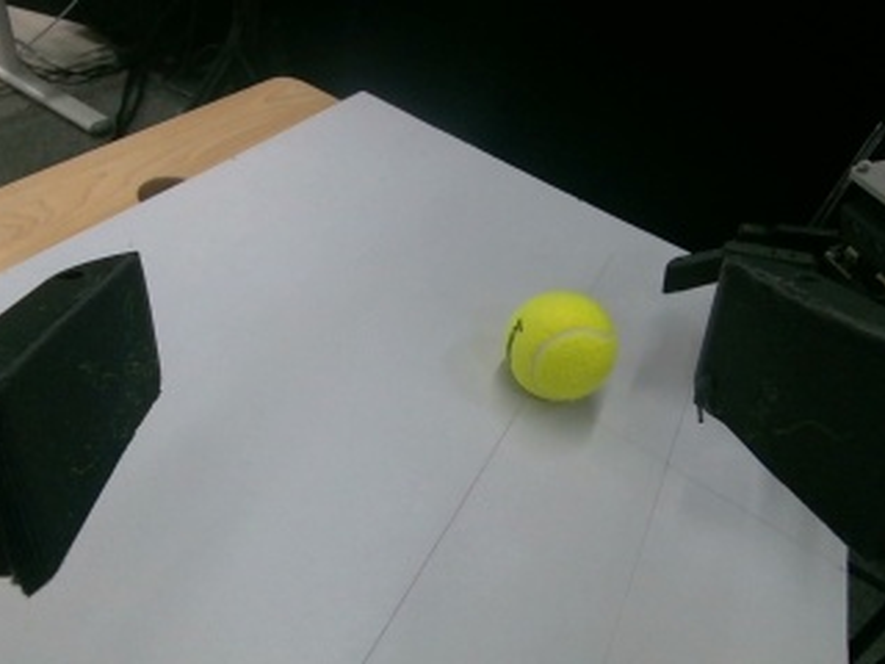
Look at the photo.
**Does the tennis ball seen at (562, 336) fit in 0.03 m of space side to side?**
No.

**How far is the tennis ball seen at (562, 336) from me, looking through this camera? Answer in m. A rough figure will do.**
It's about 0.34 m away.

